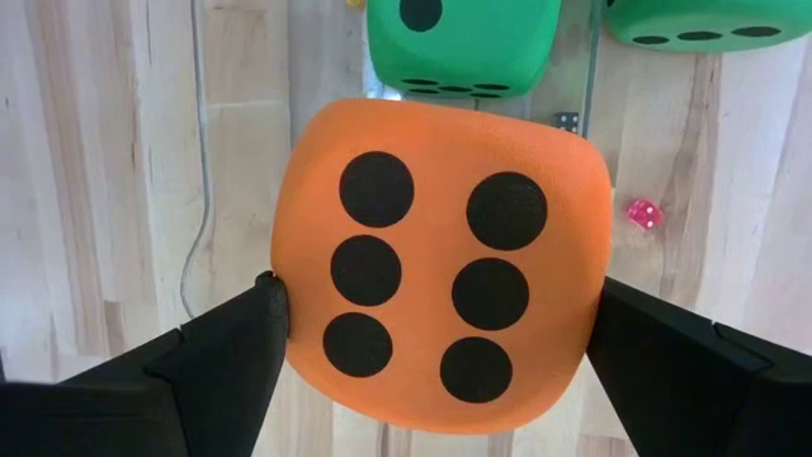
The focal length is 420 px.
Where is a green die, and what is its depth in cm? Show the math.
Pixel: (454, 48)
Edges: (371, 49), (550, 49)
Span in the image = 550 - 371 = 179 px
Physical span ≈ 7.4 cm
Distance from the camera = focal length * physical span / span in the image = 420 * 7.4 / 179 = 17.4 cm
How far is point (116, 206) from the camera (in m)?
0.291
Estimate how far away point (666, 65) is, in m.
0.232
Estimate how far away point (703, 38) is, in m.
0.197
